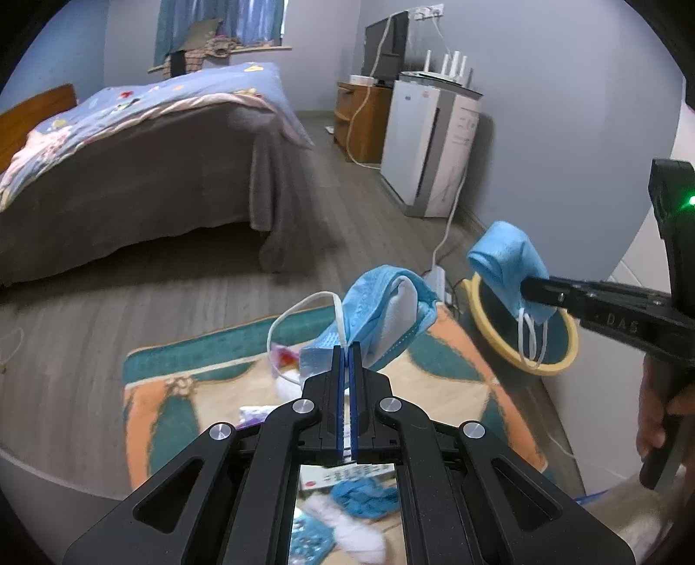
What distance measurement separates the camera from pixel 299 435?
69mm

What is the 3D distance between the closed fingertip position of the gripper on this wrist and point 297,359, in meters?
0.20

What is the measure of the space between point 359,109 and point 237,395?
4.987 feet

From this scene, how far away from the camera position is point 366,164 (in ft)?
5.02

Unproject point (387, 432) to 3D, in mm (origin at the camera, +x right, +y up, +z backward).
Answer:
(12, -44, -71)

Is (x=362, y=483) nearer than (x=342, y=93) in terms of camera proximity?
Yes

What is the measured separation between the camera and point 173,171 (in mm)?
549

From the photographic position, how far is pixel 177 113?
0.47 m

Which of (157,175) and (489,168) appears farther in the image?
(489,168)

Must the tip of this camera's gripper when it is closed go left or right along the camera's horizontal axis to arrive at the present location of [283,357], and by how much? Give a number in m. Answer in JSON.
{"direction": "left", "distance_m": 0.081}

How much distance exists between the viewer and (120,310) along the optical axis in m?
0.60

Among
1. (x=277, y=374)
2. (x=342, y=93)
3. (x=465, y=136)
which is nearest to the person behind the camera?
(x=277, y=374)

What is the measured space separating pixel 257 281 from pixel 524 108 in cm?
109.7

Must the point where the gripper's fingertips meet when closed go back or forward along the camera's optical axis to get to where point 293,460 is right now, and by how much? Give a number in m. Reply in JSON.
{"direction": "back", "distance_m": 0.072}

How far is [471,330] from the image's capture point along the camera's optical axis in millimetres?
439

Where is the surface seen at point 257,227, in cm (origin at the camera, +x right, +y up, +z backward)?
(-23.8, 15.6, -66.0)

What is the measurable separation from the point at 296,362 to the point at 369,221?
32.51 inches

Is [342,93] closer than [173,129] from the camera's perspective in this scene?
No

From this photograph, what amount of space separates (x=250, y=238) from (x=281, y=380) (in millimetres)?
700

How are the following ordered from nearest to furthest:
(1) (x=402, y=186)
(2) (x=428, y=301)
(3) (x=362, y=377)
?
(3) (x=362, y=377) < (2) (x=428, y=301) < (1) (x=402, y=186)

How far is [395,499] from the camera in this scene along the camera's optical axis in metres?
0.20

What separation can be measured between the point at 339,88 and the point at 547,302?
189.0 centimetres

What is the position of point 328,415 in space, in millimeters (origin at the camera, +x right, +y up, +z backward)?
(-6, -41, -77)

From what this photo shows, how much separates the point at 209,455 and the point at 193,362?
0.31 meters

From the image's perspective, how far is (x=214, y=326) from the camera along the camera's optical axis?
2.057ft

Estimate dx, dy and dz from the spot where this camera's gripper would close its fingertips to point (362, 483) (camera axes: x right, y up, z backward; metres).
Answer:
(0.014, -0.164, -0.086)

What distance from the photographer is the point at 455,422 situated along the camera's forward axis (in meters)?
0.29
